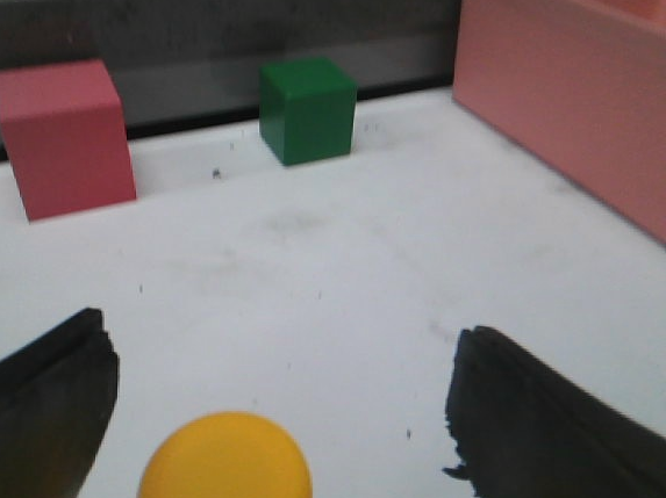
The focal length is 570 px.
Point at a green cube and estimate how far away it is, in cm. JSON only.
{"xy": [308, 96], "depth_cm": 35.2}
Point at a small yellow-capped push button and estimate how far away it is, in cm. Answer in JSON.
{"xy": [230, 473], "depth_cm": 12.8}
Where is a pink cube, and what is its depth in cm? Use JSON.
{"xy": [59, 116], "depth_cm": 29.5}
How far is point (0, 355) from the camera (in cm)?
24.8
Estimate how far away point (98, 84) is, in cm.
32.1
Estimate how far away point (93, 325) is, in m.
0.103
